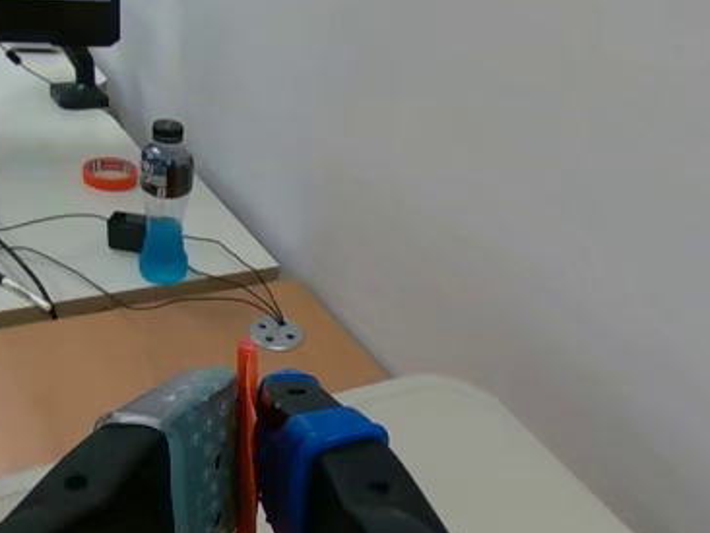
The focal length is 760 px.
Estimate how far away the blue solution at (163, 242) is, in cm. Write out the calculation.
Actual size ≈ 9.2 cm
Endpoints: (163, 218), (163, 283)
Size in pixels = 283 - 218 = 65 px
Depth = focal length * actual size / size in pixels = 760 * 9.2 / 65 = 107.6 cm
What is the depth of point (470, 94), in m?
0.772
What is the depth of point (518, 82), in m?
0.717
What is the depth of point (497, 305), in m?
0.810
